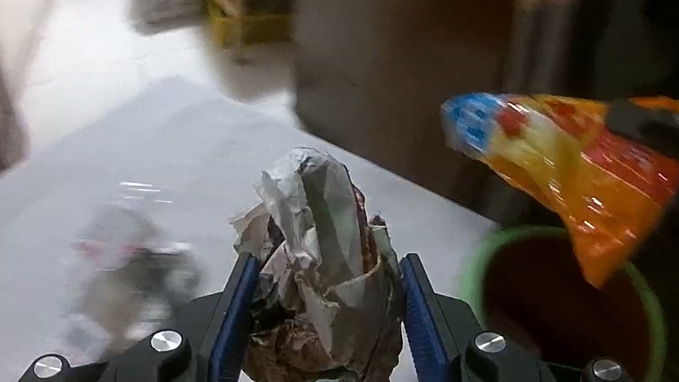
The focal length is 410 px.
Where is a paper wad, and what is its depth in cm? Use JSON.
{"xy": [326, 309], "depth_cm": 9.1}
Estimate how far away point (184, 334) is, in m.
0.079
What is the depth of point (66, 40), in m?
1.712
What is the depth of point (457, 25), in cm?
43.6
